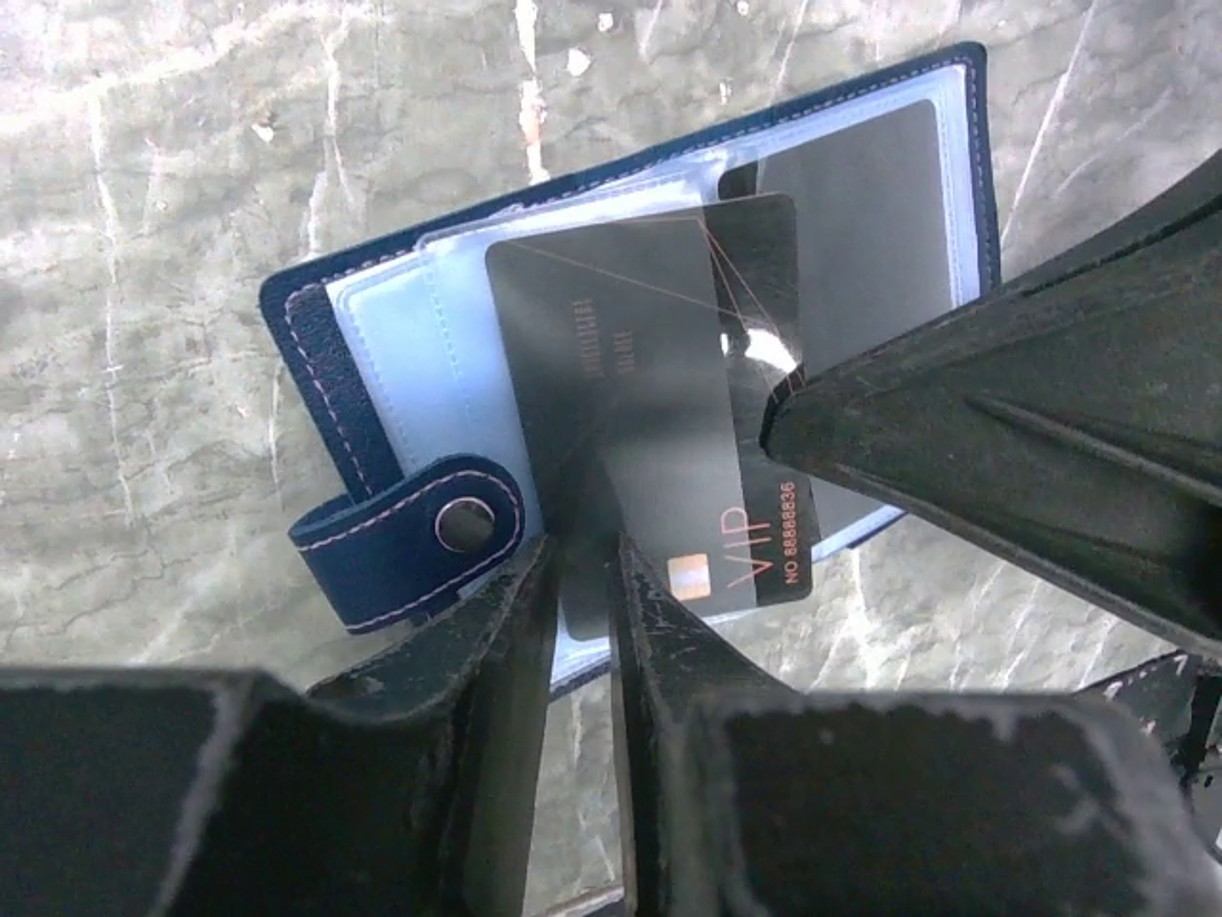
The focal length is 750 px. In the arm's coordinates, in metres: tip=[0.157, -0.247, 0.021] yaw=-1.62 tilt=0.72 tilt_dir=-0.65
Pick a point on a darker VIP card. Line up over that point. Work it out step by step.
Darker VIP card: pixel (766, 547)
Spot straight below the gripper: (605, 549)
Error right in the image ≈ 0.032 m
Error up in the image ≈ -0.001 m
Image right, in the arm's axes = (cos(yaw), sin(yaw)) = (cos(-1.62), sin(-1.62)) = (-0.049, -0.999)
Image up, in the arm's axes = (-sin(yaw), cos(yaw)) = (0.999, -0.049)
Move = error right * image right + error up * image up = 0.032 * (-0.049, -0.999) + (-0.001) * (0.999, -0.049) = (-0.003, -0.032) m
New position = tip + move = (0.157, -0.247) + (-0.003, -0.032) = (0.154, -0.279) m
Length of the move = sqrt((-0.003)^2 + (-0.032)^2) = 0.032 m
Lined up before moving (within 0.02 m)? 0.032 >= 0.02, so no
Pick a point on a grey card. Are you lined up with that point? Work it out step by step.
Grey card: pixel (602, 383)
Spot straight below the gripper: (605, 549)
Error right in the image ≈ -0.002 m
Error up in the image ≈ 0.035 m
Image right, in the arm's axes = (cos(yaw), sin(yaw)) = (cos(-1.62), sin(-1.62)) = (-0.049, -0.999)
Image up, in the arm's axes = (-sin(yaw), cos(yaw)) = (0.999, -0.049)
Move = error right * image right + error up * image up = -0.002 * (-0.049, -0.999) + 0.035 * (0.999, -0.049) = (0.035, 0.000) m
New position = tip + move = (0.157, -0.247) + (0.035, 0.000) = (0.192, -0.247) m
Length of the move = sqrt(0.035^2 + 0.000^2) = 0.035 m
Lined up (within 0.02 m)? 0.035 >= 0.02, so no
